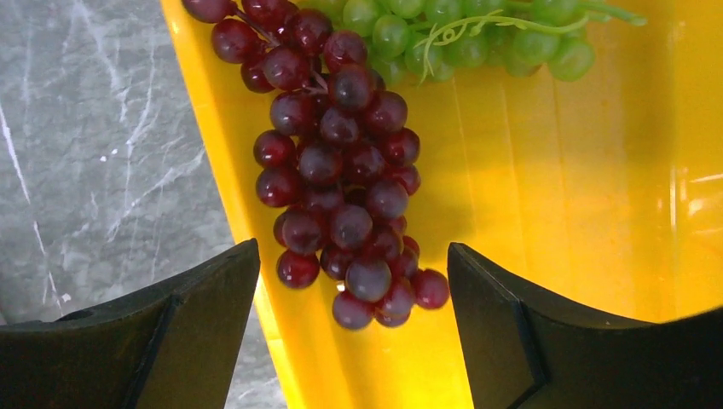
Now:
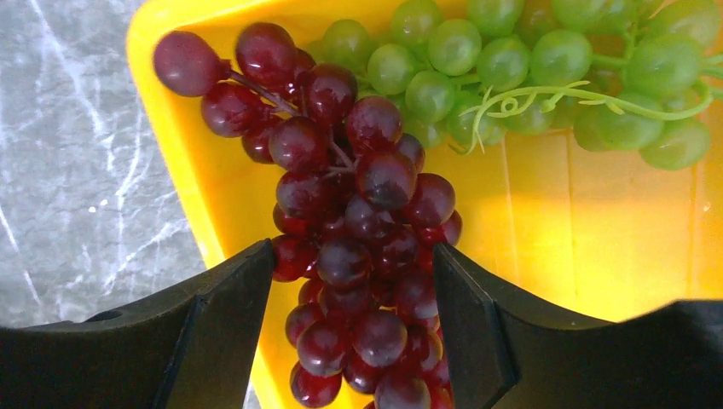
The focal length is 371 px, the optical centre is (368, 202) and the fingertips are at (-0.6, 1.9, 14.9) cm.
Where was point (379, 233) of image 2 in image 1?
[348, 138]
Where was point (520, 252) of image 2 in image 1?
[473, 178]
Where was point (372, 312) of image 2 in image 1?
[344, 207]
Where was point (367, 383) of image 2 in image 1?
[339, 269]
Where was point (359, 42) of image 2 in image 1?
out of view
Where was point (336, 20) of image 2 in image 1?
out of view
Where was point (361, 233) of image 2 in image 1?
[334, 138]
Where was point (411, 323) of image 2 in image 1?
[378, 222]
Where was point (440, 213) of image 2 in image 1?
[395, 120]
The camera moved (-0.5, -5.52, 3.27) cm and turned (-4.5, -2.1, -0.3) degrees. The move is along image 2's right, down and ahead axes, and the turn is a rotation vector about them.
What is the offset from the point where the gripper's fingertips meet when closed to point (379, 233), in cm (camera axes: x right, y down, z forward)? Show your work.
Same point in image 1: (348, 138)
Lens distortion: small
Without the rotation = (348, 138) rotated by (4.5, 2.1, 0.3) degrees = (362, 108)
Disparity in y = 108 - 233 = -125 px
Pixels from centre = 108 - 202 = -94 px
Depth = (focal length * move down - pixels from centre * move ahead) / disparity = (371 * (-5.52) - (-94) * 3.27) / (-125) = (-2047.92 - (-307.38)) / (-125) = -1740.54 / (-125) = 13.9 cm
Right of the camera = (x - centre x) * depth / focal length = (379 - 368) * 13.9 / 371 = 0.4 cm
Down from the camera = (y - centre y) * depth / focal length = (233 - 202) * 13.9 / 371 = 1.2 cm
Offset = (right, down, depth) - fingertips = (0.4, 1.2, 13.9) - (-0.6, 1.9, 14.9) = (1.0, -0.7, -1.0) cm
Between the fingers? maybe
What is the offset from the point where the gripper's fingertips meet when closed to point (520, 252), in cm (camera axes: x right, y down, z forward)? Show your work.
Same point in image 1: (473, 178)
Lens distortion: small
Without the rotation = (473, 178) rotated by (4.5, 2.1, 0.3) degrees = (489, 149)
Disparity in y = 149 - 252 = -103 px
Pixels from centre = 149 - 202 = -53 px
Depth = (focal length * move down - pixels from centre * move ahead) / disparity = (371 * (-5.52) - (-53) * 3.27) / (-103) = (-2047.92 - (-173.31)) / (-103) = -1874.61 / (-103) = 18.2 cm
Right of the camera = (x - centre x) * depth / focal length = (520 - 368) * 18.2 / 371 = 7.5 cm
Down from the camera = (y - centre y) * depth / focal length = (252 - 202) * 18.2 / 371 = 2.5 cm
Offset = (right, down, depth) - fingertips = (7.5, 2.5, 18.2) - (-0.6, 1.9, 14.9) = (8.1, 0.6, 3.3) cm
Between the fingers? no
